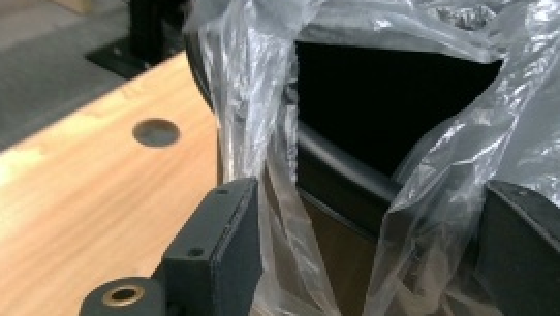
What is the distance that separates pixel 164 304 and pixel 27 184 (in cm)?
42.4

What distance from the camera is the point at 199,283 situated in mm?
69

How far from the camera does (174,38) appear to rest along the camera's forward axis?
6.026 feet

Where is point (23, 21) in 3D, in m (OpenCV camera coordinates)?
(-0.960, -0.512, 1.843)

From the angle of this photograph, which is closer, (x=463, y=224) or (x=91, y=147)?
(x=463, y=224)

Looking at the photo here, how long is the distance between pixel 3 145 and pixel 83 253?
1146 mm

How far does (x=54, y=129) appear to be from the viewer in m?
0.495

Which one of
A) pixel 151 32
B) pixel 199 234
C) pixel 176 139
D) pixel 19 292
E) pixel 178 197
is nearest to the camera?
pixel 199 234

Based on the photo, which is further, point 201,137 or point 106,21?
point 106,21

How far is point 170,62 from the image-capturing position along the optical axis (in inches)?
24.39

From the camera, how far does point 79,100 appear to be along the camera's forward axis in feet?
5.089

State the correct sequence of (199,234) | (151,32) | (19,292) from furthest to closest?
(151,32) → (19,292) → (199,234)

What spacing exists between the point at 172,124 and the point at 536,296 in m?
0.491

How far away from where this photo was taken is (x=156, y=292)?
69 millimetres

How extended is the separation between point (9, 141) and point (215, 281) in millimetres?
1501

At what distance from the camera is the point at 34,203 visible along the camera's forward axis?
42.1 cm

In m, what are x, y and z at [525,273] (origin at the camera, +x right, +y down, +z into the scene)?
(0.044, 0.021, 0.075)

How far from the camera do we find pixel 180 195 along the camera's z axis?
0.453 meters

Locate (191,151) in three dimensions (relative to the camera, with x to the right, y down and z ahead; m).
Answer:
(-0.095, -0.006, 0.502)

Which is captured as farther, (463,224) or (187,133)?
(187,133)

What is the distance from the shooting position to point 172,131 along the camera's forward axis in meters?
0.522

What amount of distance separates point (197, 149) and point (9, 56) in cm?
146.7

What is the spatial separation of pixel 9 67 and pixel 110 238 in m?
1.477
